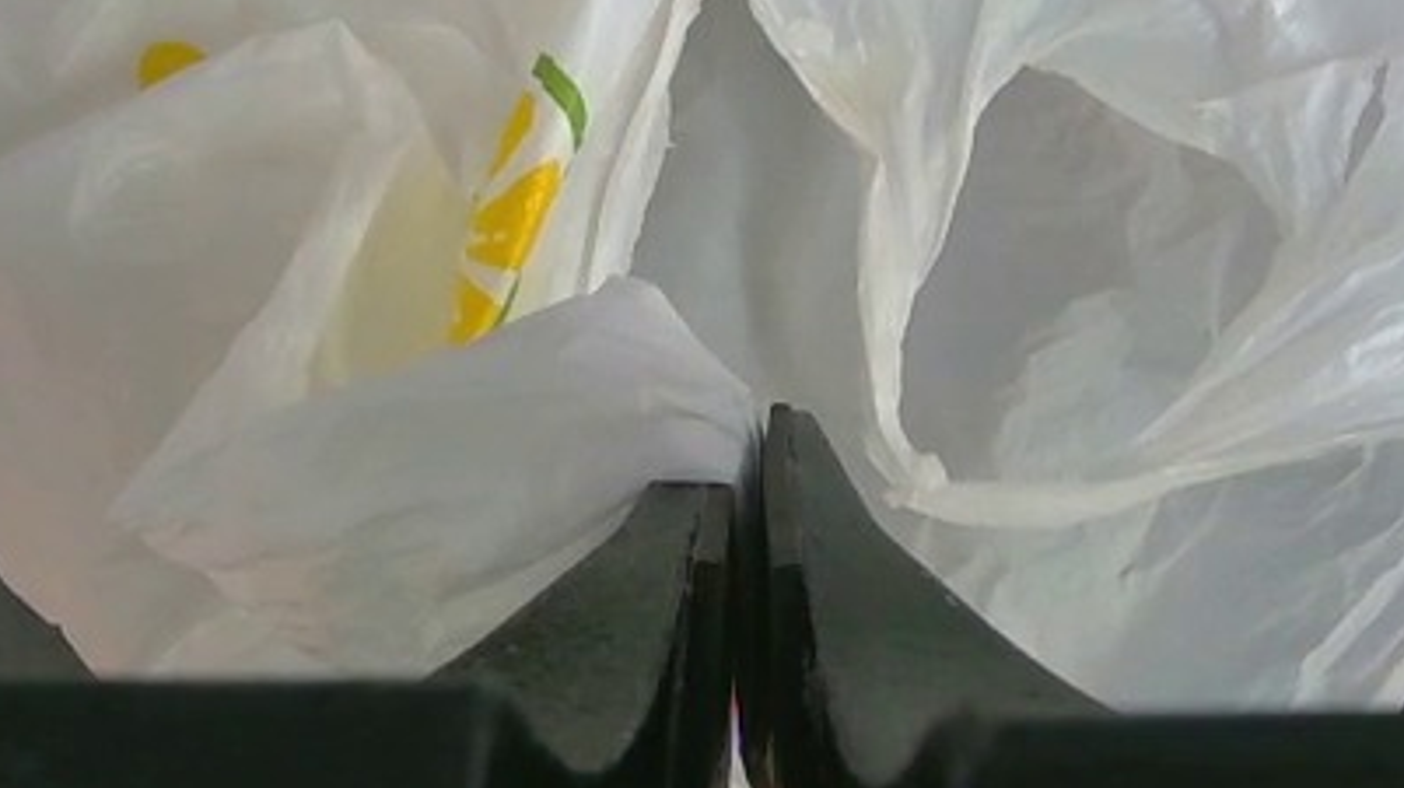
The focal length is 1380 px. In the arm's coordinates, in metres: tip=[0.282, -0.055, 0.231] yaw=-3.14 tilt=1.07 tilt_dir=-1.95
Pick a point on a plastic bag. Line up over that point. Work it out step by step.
Plastic bag: at (236, 229)
Where the gripper would land: (242, 404)
Offset right in the picture: about -0.033 m
Offset up in the picture: about 0.029 m
Picture right, in the arm's axes = (cos(yaw), sin(yaw)) = (cos(-3.14), sin(-3.14)) = (-1.000, -0.002)
Picture up, in the arm's axes = (-sin(yaw), cos(yaw)) = (0.002, -1.000)
Move = offset right * picture right + offset up * picture up = -0.033 * (-1.000, -0.002) + 0.029 * (0.002, -1.000) = (0.033, -0.029) m
New position = tip + move = (0.282, -0.055) + (0.033, -0.029) = (0.315, -0.084) m
Distance to move = sqrt(0.033^2 + (-0.029)^2) = 0.044 m
Already lined up (within 0.02 m)? 0.044 >= 0.02, so no
